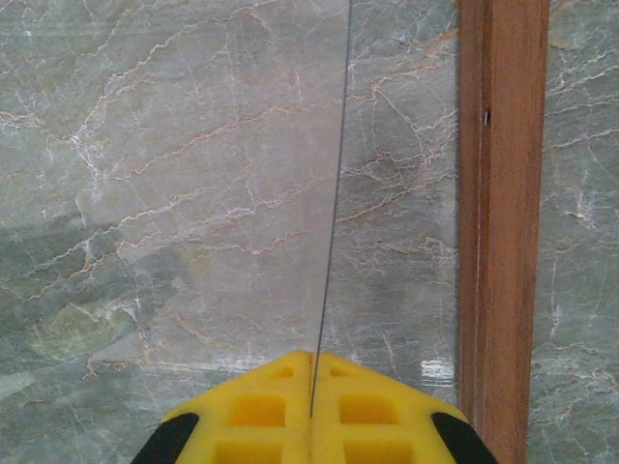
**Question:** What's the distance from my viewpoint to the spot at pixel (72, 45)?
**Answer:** 14.2 cm.

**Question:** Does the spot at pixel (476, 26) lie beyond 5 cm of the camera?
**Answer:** Yes.

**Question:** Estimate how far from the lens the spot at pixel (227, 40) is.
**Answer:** 13.3 cm.

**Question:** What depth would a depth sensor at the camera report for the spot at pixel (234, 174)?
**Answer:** 14.4 cm.

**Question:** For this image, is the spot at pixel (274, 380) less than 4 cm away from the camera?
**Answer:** No.

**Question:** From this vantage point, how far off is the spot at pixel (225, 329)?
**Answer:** 16.0 cm.

